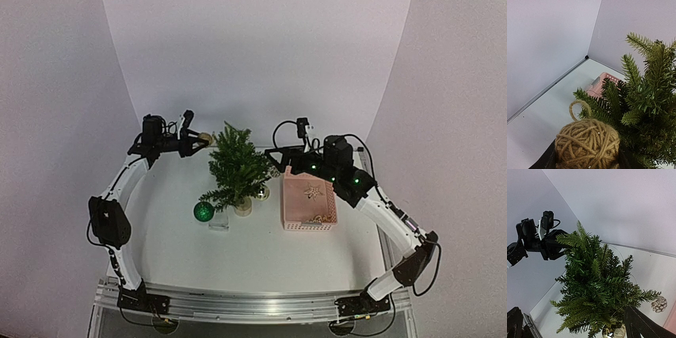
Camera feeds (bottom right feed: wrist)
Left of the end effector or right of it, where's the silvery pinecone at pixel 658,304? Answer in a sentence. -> To reach the silvery pinecone at pixel 658,304, the hand has to go right.
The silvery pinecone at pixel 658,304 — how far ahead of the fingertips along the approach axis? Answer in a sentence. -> In the gripper's forward direction, the gap from the tips to the silvery pinecone at pixel 658,304 measures 3 in.
